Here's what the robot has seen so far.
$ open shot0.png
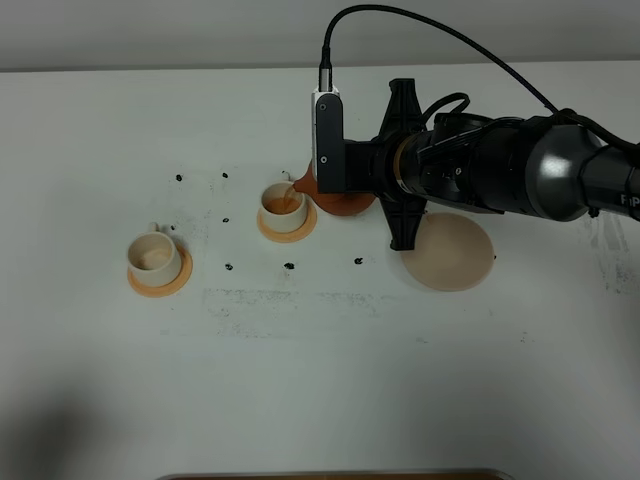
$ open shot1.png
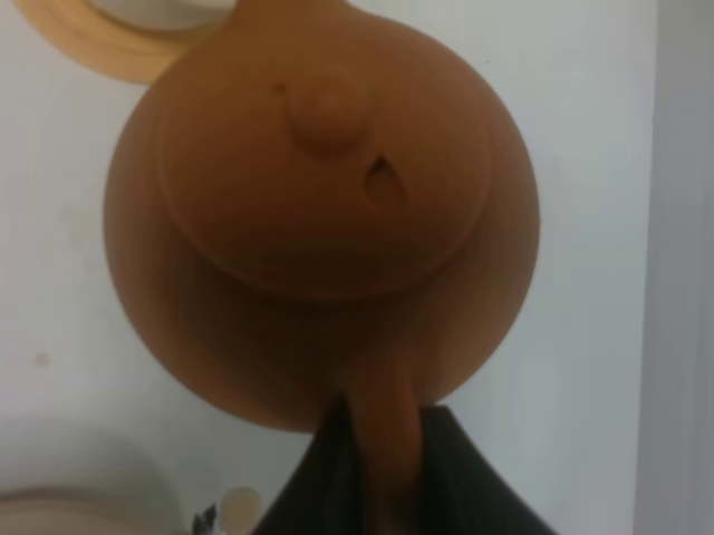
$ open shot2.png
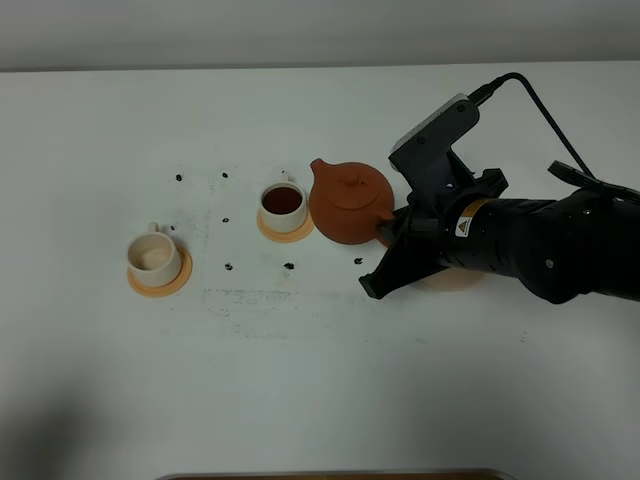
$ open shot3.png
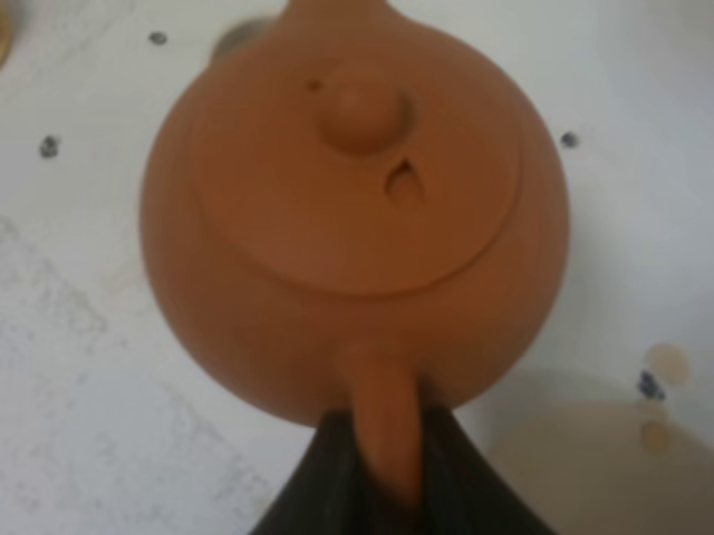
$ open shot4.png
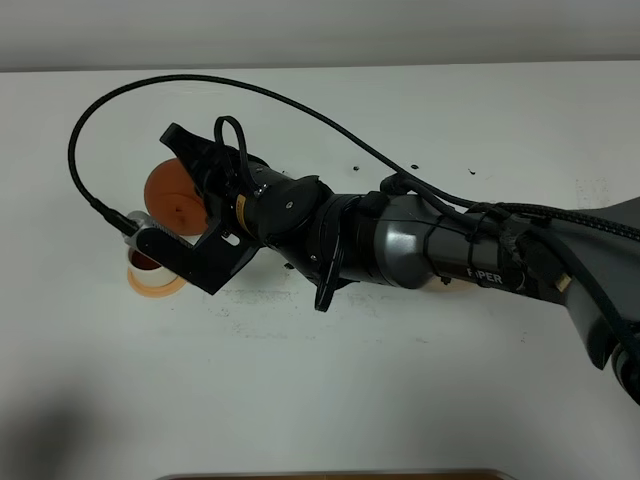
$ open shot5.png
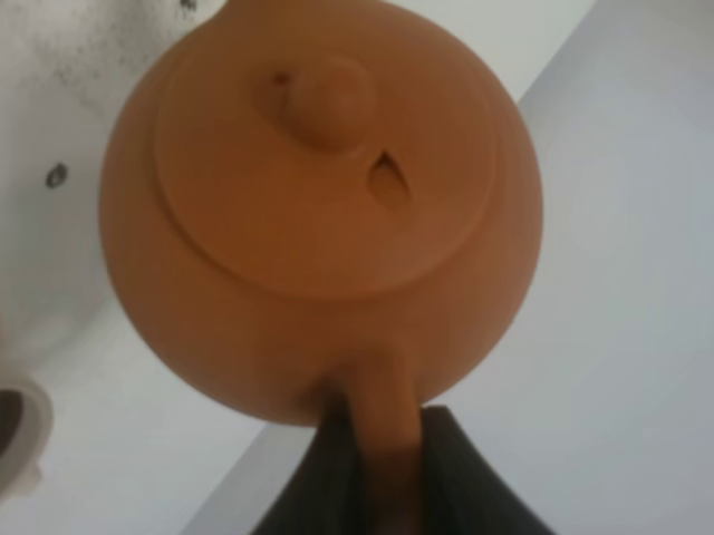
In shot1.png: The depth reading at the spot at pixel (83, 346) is 17.9 cm.
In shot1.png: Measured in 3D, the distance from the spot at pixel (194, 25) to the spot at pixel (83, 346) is 8.8 cm.
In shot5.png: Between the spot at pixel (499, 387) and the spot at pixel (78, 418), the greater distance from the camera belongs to the spot at pixel (499, 387).
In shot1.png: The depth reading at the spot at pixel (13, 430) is 17.1 cm.
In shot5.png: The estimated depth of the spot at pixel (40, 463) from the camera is 26.8 cm.
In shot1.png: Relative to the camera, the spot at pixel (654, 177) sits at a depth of 36.4 cm.
